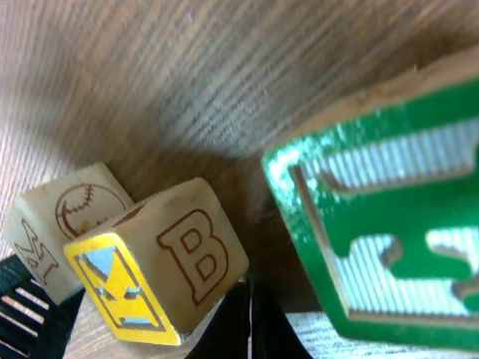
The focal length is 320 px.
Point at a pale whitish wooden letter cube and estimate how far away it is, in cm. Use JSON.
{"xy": [80, 199], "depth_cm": 9.6}
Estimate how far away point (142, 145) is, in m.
0.097
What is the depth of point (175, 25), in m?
0.075
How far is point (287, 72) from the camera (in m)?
0.065
